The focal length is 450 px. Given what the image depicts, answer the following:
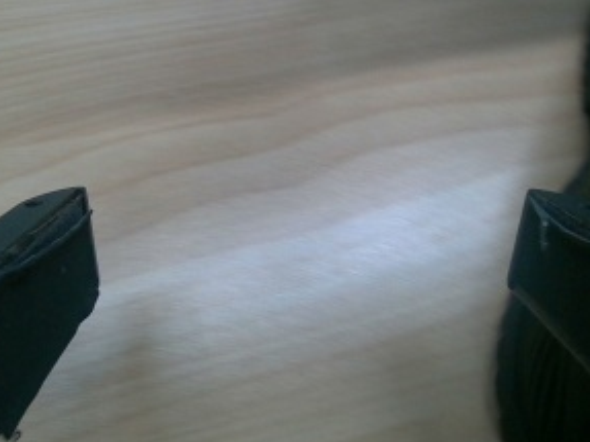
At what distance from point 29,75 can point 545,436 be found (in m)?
0.18

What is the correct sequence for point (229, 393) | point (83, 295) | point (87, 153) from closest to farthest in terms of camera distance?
point (83, 295)
point (229, 393)
point (87, 153)

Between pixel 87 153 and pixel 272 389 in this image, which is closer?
pixel 272 389

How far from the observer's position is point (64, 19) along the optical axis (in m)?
0.16

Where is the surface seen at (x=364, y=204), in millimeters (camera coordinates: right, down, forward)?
(22, -5, 140)

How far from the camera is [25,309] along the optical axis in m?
0.07

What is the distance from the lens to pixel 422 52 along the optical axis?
0.558 feet

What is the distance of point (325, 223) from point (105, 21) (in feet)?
0.36

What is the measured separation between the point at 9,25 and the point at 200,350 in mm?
136

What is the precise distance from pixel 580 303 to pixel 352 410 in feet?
0.20

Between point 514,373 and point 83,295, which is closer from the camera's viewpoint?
point 83,295

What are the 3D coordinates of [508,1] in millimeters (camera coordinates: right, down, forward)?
(89, -92, 188)

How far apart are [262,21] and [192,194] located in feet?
0.26

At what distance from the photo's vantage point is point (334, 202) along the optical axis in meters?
0.14

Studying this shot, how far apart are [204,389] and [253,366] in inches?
0.54

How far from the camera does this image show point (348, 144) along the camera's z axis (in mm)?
149

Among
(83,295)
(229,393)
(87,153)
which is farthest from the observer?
(87,153)

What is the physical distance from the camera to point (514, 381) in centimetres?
11.9

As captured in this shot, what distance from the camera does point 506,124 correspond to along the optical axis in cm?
16.0

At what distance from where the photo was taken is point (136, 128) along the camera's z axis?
142 mm

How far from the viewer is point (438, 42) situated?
0.17m

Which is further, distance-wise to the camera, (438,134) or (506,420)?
(438,134)

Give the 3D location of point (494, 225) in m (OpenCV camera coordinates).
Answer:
(0.062, 0.001, 0.142)
